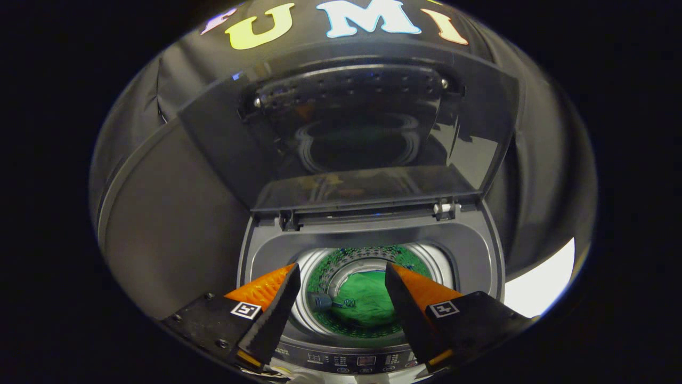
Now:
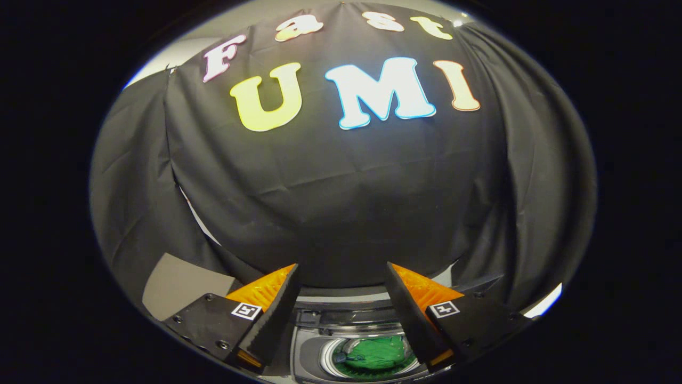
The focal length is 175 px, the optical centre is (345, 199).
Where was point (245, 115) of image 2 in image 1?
[236, 41]
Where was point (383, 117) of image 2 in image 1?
[370, 30]
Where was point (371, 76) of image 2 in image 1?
[359, 6]
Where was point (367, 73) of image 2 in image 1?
[356, 5]
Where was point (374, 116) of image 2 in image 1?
[361, 29]
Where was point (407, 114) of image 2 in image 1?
[393, 29]
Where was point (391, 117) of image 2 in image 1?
[377, 30]
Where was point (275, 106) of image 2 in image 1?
[266, 30]
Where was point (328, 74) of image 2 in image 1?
[319, 6]
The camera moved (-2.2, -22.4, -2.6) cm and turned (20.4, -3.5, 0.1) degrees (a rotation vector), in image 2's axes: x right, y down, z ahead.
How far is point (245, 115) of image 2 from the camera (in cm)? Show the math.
Match in image 1: (236, 41)
Lens distortion: too large to triangulate
Depth by eye ≈ 55.6 cm
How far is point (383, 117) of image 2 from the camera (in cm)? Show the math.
Match in image 1: (370, 30)
Lens distortion: too large to triangulate
Depth by eye ≈ 54.6 cm
